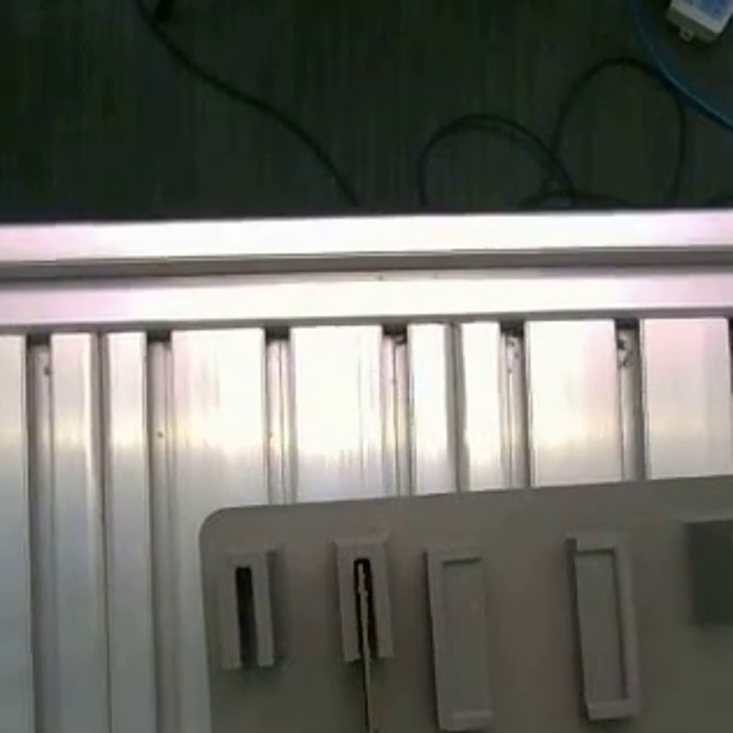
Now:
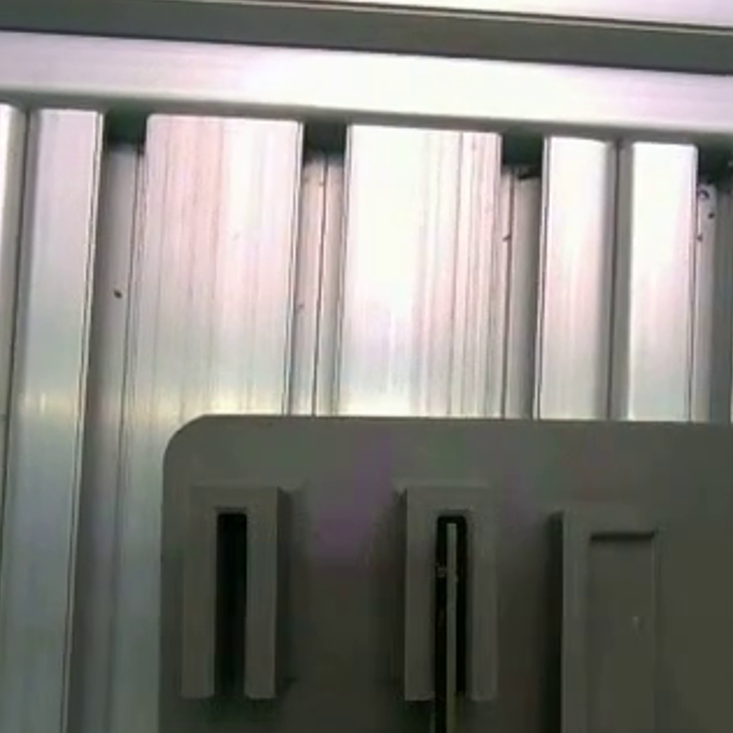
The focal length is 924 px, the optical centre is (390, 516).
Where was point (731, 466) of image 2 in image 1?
[526, 512]
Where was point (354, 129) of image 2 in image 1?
[293, 329]
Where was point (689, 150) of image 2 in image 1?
[495, 324]
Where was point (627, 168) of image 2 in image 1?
[458, 338]
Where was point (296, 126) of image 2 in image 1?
[259, 330]
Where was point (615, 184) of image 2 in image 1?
[452, 348]
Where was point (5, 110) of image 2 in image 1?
[87, 336]
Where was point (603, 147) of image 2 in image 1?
[443, 327]
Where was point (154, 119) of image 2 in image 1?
[175, 333]
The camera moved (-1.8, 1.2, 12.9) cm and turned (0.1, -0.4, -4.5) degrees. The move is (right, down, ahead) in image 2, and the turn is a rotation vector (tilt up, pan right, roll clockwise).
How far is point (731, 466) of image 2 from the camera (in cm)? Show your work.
In image 1: (526, 512)
Lens distortion: small
With the camera's turn undone = (526, 512) rotated by (-0.1, 0.4, 4.5) degrees = (532, 525)
Shift in x = 532 - 731 = -199 px
Pixels from centre = 532 - 390 = 142 px
Depth = (focal length * move right - pixels from centre * move ahead) / shift = (924 * (-1.8) - 142 * 12.9) / (-199) = (-1663.2 - 1831.8) / (-199) = -3495 / (-199) = 17.6 cm
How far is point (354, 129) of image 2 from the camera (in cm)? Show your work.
In image 1: (293, 329)
Lens distortion: small
With the camera's turn undone = (293, 329) rotated by (-0.1, 0.4, 4.5) degrees = (314, 324)
Shift in y = 324 - 129 = 195 px
Pixels from centre = 324 - 516 = -192 px
Depth = (focal length * move down - pixels from centre * move ahead) / shift = (924 * 1.2 - (-192) * 12.9) / 195 = (1108.8 - (-2476.8)) / 195 = 3585.6 / 195 = 18.4 cm
